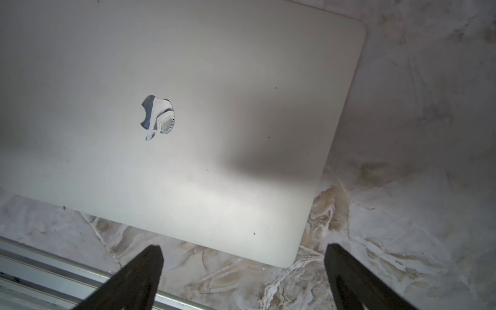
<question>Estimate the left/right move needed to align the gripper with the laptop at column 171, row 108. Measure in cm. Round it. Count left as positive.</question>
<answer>+7</answer>
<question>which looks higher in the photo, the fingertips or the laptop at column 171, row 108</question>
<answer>the laptop at column 171, row 108</answer>
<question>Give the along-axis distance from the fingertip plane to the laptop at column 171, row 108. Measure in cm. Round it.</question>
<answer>10</answer>
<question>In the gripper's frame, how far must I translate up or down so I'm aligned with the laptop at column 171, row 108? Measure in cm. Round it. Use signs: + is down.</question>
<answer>-5</answer>
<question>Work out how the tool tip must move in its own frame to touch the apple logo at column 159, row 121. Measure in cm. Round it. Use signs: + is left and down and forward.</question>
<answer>+8, -4, +10</answer>
